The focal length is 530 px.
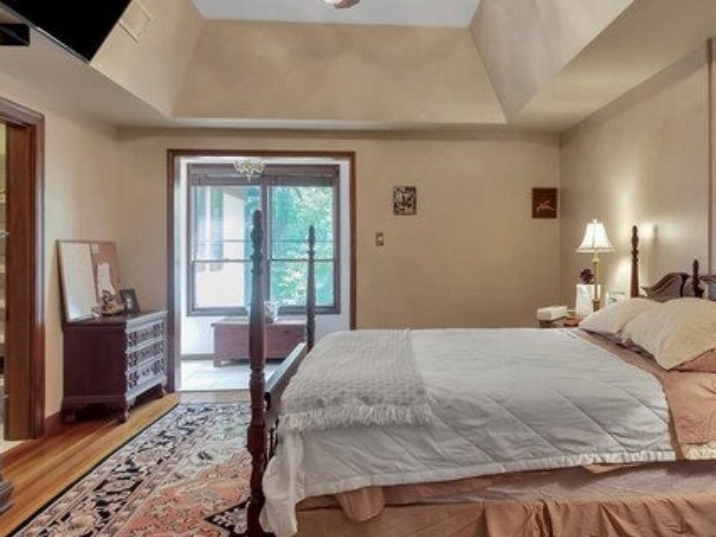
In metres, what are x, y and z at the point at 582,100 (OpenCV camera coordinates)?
(1.68, -1.26, 3.78)

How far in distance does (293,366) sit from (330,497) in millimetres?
819

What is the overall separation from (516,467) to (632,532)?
1.80 feet

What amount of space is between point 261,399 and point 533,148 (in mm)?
3895

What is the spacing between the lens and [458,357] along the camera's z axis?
2.62 m

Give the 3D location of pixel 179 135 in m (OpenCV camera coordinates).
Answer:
(-1.61, -1.23, 5.13)

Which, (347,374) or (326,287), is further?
(326,287)

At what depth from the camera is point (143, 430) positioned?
4112mm

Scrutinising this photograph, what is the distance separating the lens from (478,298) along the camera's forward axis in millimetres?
5056

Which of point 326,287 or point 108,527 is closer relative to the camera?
point 108,527

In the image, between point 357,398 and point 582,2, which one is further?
point 582,2

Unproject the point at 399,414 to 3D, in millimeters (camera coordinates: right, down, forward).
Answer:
(161, 544, 2008)

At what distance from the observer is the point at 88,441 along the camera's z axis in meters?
3.91

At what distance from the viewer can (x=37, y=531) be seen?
2.72m

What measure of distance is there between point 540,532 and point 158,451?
254 centimetres

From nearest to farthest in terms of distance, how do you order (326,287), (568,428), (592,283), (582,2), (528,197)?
(568,428)
(582,2)
(592,283)
(528,197)
(326,287)

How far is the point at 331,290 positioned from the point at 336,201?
46.4 inches

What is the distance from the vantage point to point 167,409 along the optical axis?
4.62 m

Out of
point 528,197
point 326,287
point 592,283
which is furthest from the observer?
point 326,287

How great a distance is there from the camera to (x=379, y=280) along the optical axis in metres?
5.09

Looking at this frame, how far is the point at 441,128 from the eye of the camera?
485 cm

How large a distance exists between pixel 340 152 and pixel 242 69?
110cm

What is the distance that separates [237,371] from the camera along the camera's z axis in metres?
6.31
